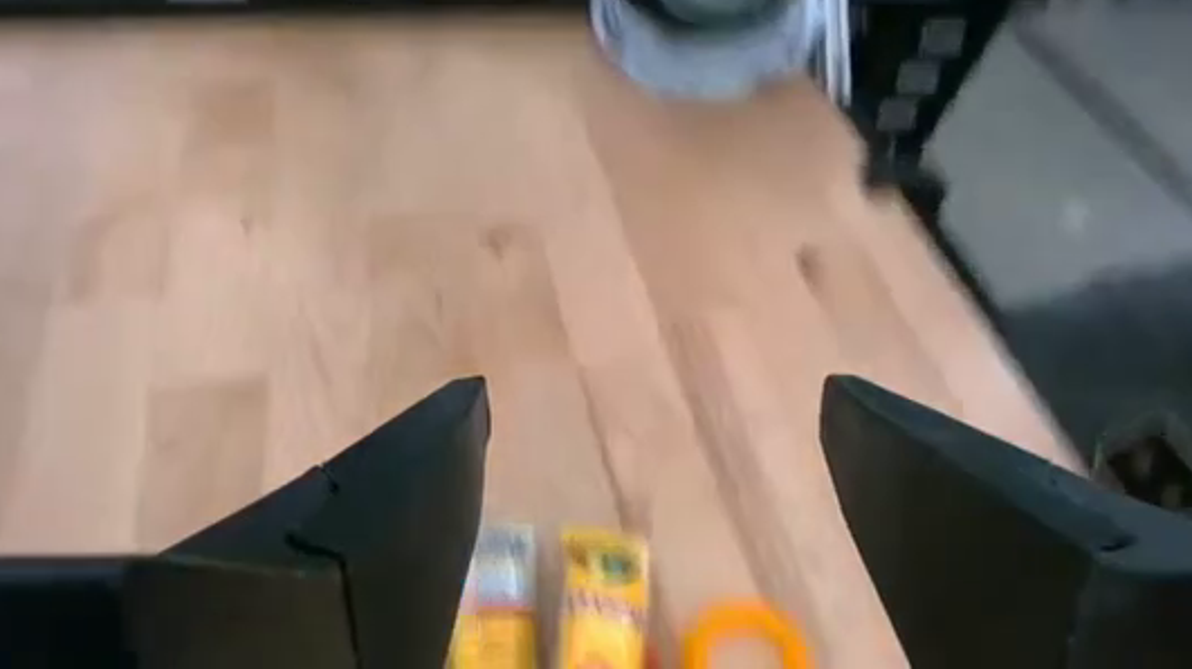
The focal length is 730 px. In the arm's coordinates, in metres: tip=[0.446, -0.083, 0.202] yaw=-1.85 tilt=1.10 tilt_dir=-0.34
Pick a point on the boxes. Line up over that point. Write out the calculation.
Boxes: at (573, 605)
Going straight down, the gripper lands: below the image
Gap right in the image ≈ 0.005 m
Gap up in the image ≈ 0.026 m
Image right, in the arm's axes = (cos(yaw), sin(yaw)) = (cos(-1.85), sin(-1.85)) = (-0.276, -0.961)
Image up, in the arm's axes = (-sin(yaw), cos(yaw)) = (0.961, -0.276)
Move = gap right × image right + gap up × image up = 0.005 × (-0.276, -0.961) + 0.026 × (0.961, -0.276) = (0.024, -0.012) m
Goal = tip + move = (0.446, -0.083) + (0.024, -0.012) = (0.470, -0.095) m
Length of the move = √(0.024² + (-0.012)²) = 0.027 m
Already lined up (within 0.02 m)? 0.027 ≥ 0.02, so no
